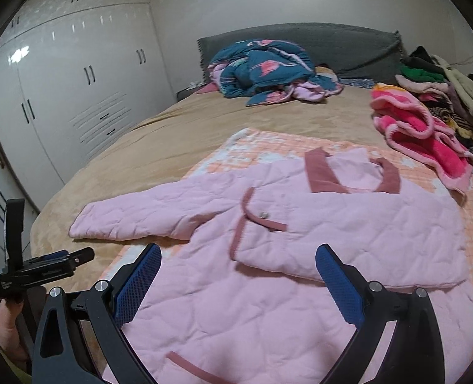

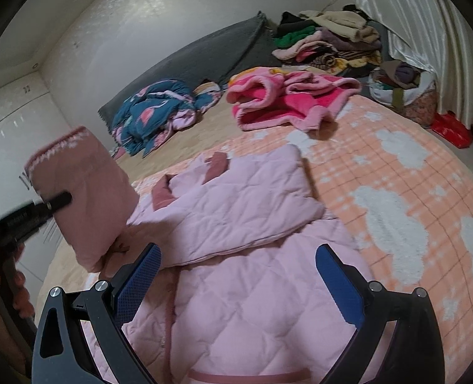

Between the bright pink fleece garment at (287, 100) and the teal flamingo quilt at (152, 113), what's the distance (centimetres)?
88.7 centimetres
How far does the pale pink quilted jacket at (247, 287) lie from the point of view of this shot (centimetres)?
21.9 centimetres
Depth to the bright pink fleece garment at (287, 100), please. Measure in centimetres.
56.4 centimetres
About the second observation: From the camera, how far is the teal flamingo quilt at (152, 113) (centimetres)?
106.6 centimetres
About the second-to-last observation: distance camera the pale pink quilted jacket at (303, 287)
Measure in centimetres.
21.4 centimetres
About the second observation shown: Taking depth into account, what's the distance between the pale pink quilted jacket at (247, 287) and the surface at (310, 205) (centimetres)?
14.1 centimetres
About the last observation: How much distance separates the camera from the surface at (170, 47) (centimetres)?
154.7 centimetres
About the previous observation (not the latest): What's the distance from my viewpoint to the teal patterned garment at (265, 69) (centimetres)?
91.1 centimetres
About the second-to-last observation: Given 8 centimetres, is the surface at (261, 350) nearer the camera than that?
no
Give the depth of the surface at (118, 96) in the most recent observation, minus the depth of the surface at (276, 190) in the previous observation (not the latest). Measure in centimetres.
136.8 centimetres
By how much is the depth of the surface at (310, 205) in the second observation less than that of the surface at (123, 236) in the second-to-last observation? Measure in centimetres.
8.9 centimetres
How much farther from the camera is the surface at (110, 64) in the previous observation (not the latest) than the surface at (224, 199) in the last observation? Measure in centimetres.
113.3 centimetres
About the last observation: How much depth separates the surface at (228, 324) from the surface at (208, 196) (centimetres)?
16.3 centimetres
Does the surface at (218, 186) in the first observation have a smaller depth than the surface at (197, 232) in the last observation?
no
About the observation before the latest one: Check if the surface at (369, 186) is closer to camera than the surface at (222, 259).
no
